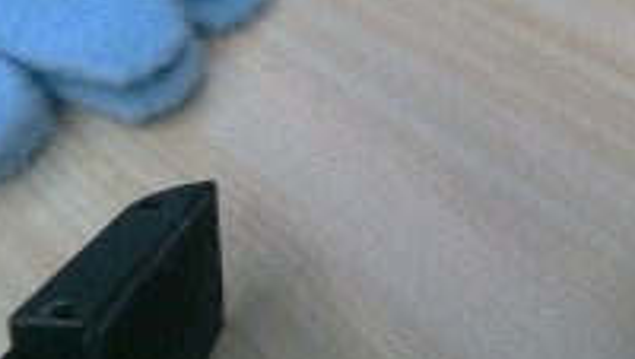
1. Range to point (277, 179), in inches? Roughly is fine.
roughly 5 in
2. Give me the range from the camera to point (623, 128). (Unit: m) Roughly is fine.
roughly 0.12 m
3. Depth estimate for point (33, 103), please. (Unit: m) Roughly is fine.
roughly 0.12 m
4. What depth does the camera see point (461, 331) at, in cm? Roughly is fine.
roughly 10 cm
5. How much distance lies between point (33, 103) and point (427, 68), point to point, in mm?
roughly 68 mm
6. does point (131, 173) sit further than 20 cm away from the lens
no
